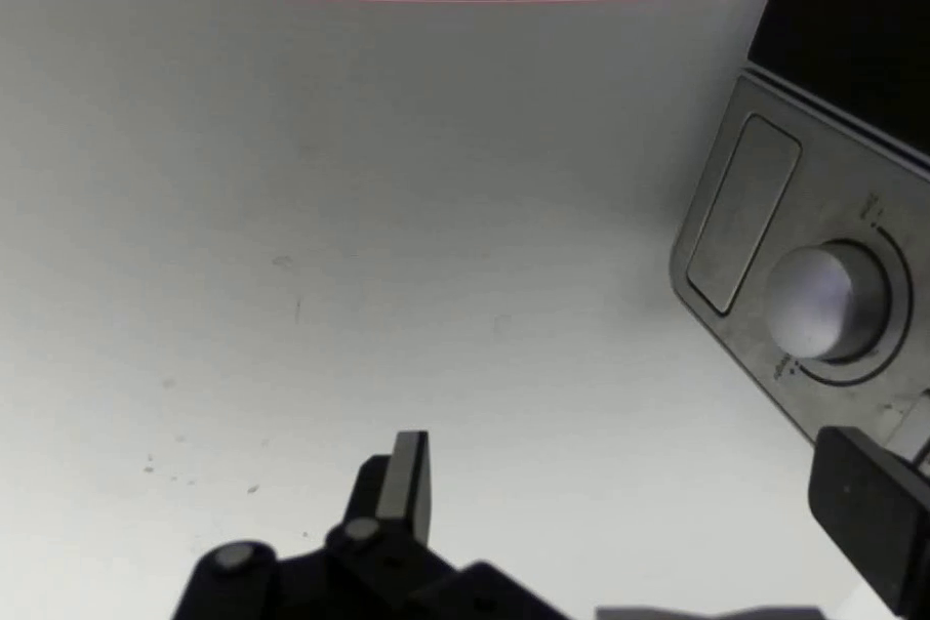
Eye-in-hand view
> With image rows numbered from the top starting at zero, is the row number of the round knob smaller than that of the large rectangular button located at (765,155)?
no
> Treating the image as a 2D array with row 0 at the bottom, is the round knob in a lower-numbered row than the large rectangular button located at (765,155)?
yes
